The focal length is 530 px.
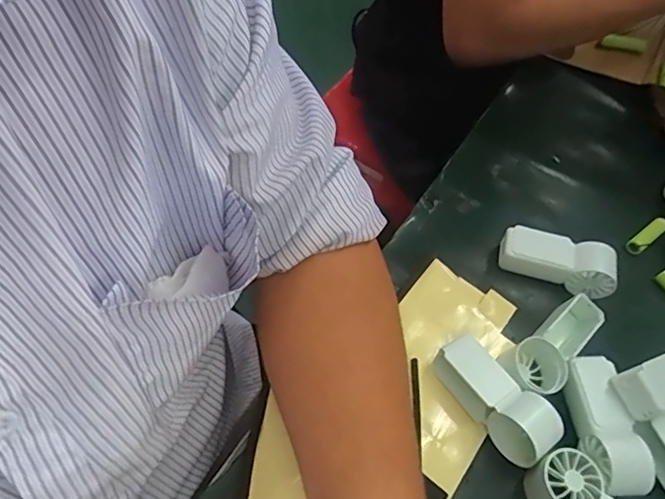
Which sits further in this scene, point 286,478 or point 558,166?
point 558,166

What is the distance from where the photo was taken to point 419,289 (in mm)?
425

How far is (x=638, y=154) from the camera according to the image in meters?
0.54

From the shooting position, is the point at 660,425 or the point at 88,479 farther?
the point at 660,425

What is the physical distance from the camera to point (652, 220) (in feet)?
1.59

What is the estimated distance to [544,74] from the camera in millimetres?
624

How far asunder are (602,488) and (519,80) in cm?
45.8

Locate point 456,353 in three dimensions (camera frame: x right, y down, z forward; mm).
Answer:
(87, 72, 364)

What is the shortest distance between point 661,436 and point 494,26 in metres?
0.38

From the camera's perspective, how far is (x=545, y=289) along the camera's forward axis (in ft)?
1.43

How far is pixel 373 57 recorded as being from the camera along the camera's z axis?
853 mm

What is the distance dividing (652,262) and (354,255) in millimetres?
315

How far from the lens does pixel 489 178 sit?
0.51 metres

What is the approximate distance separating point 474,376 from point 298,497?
5.42 inches

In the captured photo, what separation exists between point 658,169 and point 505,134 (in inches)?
6.13

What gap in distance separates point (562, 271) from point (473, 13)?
266mm

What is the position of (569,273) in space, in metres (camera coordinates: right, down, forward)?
(0.193, 0.019, 0.419)

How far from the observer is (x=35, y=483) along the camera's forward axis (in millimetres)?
221

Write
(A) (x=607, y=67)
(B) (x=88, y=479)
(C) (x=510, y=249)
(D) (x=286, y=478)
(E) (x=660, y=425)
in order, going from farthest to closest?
(A) (x=607, y=67) > (C) (x=510, y=249) > (E) (x=660, y=425) > (D) (x=286, y=478) > (B) (x=88, y=479)

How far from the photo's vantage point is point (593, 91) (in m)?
0.60

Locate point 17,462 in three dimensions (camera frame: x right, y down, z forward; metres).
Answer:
(-0.126, 0.086, 0.217)

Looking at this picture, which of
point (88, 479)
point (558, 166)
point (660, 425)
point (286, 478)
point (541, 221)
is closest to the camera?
point (88, 479)

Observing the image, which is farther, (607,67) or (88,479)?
(607,67)
